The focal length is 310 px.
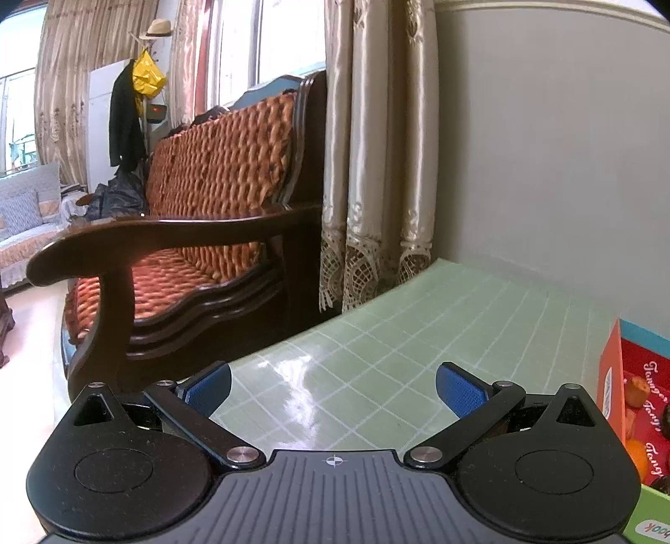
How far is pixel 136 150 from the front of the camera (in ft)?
5.071

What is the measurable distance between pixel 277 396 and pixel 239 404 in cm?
3.0

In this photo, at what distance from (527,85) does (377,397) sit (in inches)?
21.06

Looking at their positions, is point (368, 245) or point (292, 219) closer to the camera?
point (368, 245)

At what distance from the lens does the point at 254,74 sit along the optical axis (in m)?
1.039

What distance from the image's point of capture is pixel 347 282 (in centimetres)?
56.6

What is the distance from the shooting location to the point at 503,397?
83 mm

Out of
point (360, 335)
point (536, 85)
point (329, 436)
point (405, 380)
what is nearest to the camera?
point (329, 436)

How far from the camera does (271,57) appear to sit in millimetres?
979

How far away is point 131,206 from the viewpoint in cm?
137.9

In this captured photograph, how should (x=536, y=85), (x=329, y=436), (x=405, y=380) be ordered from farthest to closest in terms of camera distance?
(x=536, y=85) → (x=405, y=380) → (x=329, y=436)

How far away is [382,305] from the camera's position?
1.217 ft

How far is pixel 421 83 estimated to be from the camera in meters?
0.439

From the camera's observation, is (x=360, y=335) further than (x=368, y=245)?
No

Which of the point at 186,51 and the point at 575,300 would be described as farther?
the point at 186,51

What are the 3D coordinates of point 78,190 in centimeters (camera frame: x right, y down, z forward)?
(-208.1, -79.9, 180.9)

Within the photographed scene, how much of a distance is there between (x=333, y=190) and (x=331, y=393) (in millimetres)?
387

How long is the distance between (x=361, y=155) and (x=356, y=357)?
34.9 cm

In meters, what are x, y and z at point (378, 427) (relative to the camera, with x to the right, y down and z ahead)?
(0.030, 0.098, 0.205)

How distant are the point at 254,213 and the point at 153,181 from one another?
1.327 meters

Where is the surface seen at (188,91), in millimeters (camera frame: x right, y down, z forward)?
(-776, -1043, 1282)

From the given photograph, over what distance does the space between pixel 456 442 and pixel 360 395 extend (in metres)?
0.177

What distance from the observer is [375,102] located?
0.450 m
